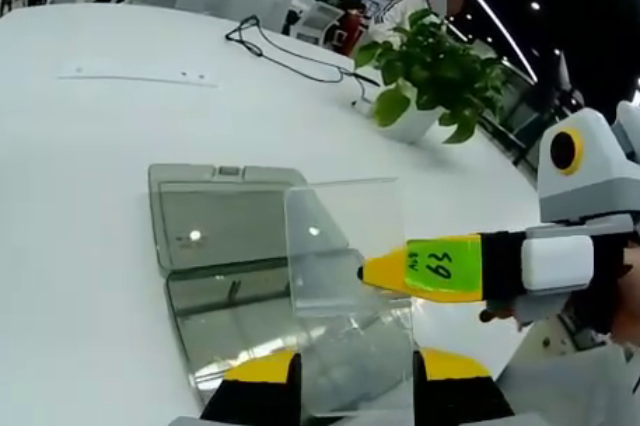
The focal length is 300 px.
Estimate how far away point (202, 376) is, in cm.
15.5
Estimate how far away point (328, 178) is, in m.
0.40
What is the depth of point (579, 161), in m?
0.12
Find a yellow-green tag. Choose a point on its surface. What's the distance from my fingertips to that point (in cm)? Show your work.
Where the fingertips would meet: pixel (362, 361), depth ≈ 11.6 cm
Yellow-green tag: pixel (441, 265), depth ≈ 10.6 cm
Ahead = object depth - fingertip depth = 10.6 - 11.6 = -1.0 cm
Right of the fingertips ≈ 2.9 cm
Down from the fingertips ≈ -4.3 cm
Distance = √(ahead² + right² + down²) = √((-1.0)² + 2.9² + (-4.3)²) = 5.3 cm
